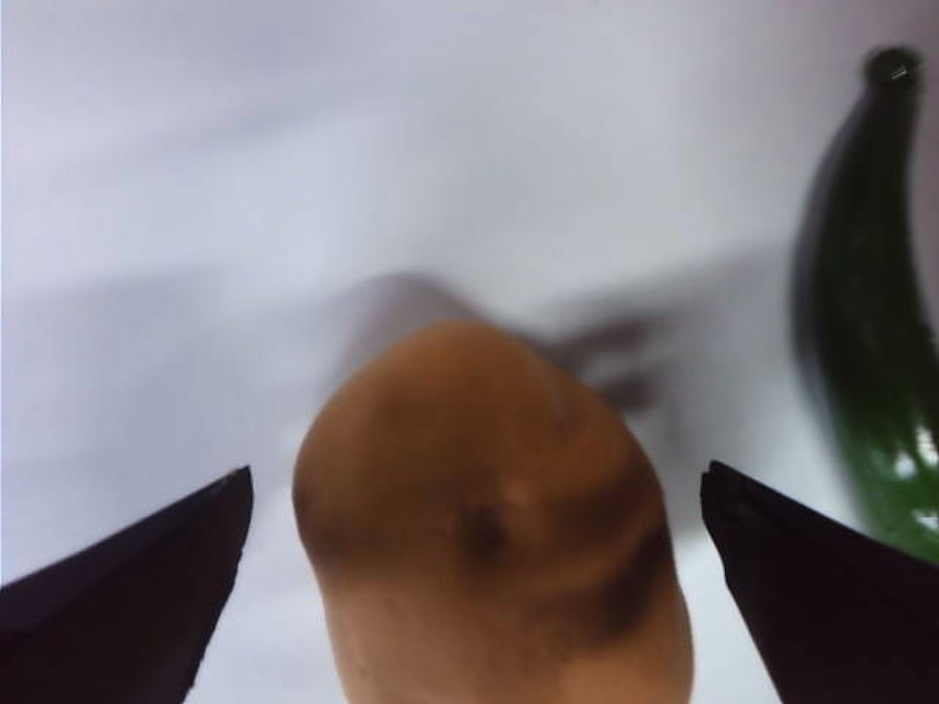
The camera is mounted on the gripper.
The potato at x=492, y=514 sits 0.034 m from the gripper's fingertips.
